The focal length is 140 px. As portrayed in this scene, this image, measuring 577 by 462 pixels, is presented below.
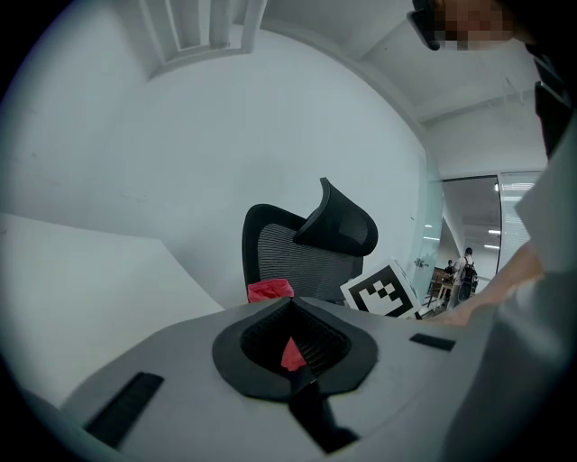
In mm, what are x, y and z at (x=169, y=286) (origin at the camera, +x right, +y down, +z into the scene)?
(-251, 117, 218)

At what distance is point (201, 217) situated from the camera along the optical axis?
1.702ft

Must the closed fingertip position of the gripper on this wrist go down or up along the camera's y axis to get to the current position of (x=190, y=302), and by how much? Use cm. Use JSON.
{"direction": "down", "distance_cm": 8.3}

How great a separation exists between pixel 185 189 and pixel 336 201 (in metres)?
0.598

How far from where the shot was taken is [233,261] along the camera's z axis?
0.573m

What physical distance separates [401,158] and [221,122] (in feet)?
4.850

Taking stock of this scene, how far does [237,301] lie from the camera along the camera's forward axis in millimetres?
587

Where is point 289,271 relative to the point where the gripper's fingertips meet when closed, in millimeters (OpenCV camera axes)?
(-8, 38, 188)

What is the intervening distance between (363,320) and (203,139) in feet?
2.525

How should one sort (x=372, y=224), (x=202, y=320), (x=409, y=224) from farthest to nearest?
(x=409, y=224) → (x=372, y=224) → (x=202, y=320)

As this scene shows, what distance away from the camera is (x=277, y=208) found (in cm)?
29.3

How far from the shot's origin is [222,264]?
556 mm

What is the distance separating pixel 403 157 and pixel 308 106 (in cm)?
104.9

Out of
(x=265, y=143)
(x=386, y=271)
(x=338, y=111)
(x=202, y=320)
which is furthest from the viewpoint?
(x=338, y=111)

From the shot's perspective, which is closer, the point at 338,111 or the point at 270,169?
the point at 270,169

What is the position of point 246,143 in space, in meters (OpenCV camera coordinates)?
(-0.204, -0.412, 0.560)

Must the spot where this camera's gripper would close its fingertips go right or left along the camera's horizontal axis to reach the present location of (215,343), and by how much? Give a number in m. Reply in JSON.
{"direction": "left", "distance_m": 0.042}

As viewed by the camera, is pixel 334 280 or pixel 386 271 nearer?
pixel 386 271

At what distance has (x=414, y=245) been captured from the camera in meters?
1.115

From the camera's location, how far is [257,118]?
564 mm

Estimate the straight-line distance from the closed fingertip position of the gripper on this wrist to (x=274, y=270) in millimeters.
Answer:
168

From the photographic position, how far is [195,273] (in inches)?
20.25

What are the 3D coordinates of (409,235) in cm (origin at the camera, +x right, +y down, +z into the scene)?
(116.1, 4.4, 107.0)

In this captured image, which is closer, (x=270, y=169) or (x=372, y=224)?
(x=372, y=224)

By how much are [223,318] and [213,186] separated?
0.595m

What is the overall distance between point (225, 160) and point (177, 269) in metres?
0.483

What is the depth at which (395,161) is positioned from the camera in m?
0.943
